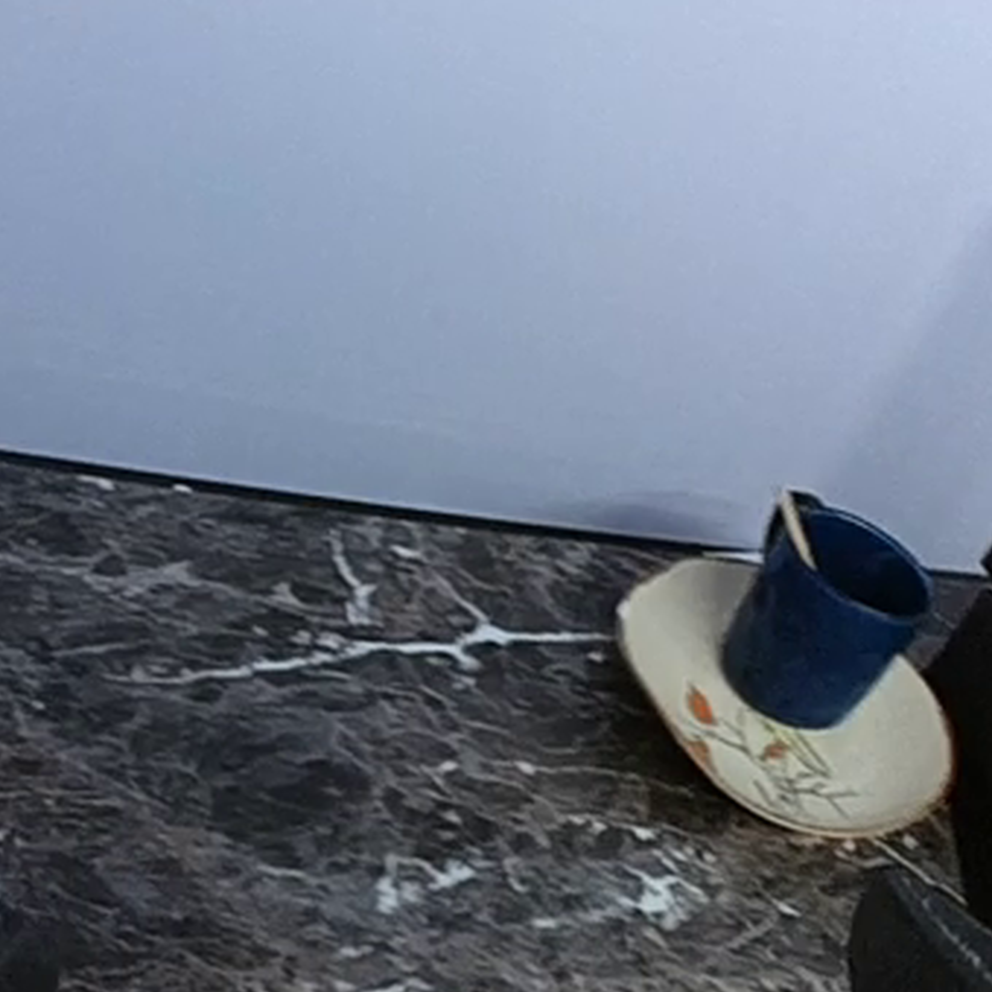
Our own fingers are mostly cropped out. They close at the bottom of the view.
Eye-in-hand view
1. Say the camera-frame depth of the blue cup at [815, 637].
0.450 meters
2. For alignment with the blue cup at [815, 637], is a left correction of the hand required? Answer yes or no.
No
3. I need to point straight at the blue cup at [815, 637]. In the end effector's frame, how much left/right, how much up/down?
0.182 meters right; 0.189 meters down
